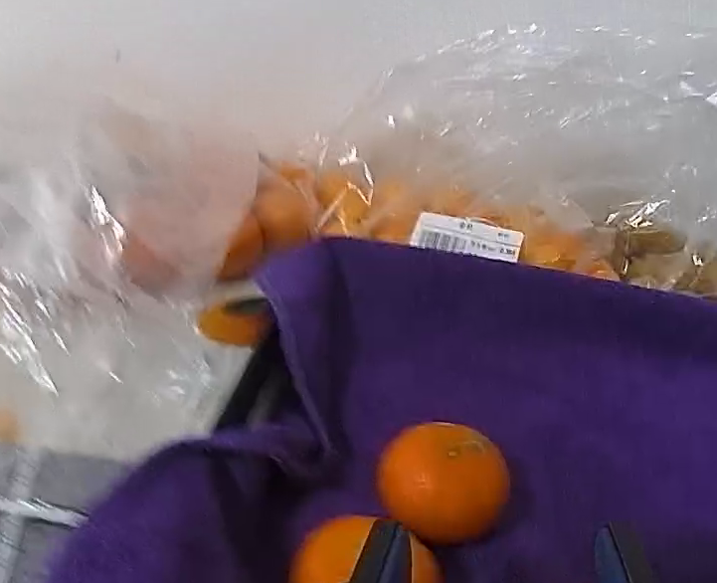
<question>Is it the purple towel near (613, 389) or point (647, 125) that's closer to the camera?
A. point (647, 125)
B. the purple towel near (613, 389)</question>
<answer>B.</answer>
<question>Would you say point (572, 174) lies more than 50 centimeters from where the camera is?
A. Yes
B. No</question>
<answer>B.</answer>
